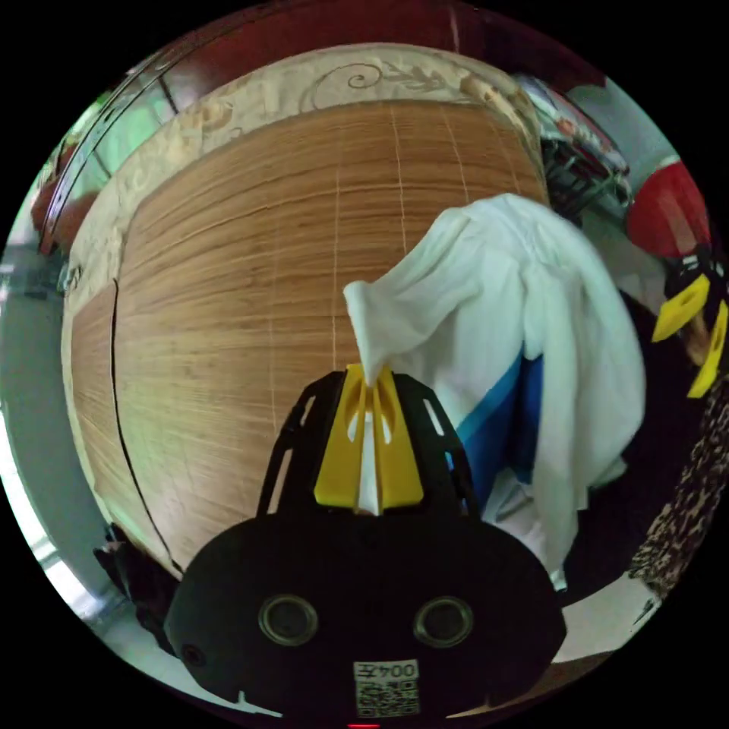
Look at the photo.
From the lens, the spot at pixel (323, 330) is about 32 centimeters away.
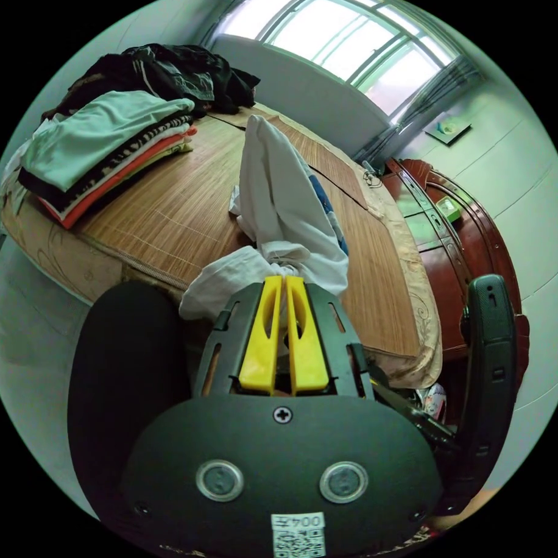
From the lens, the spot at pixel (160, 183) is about 47 centimeters away.
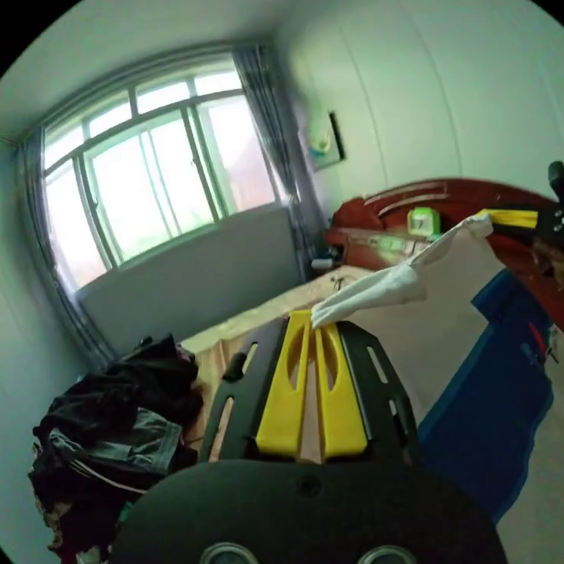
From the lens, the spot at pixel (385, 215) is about 242 centimeters away.
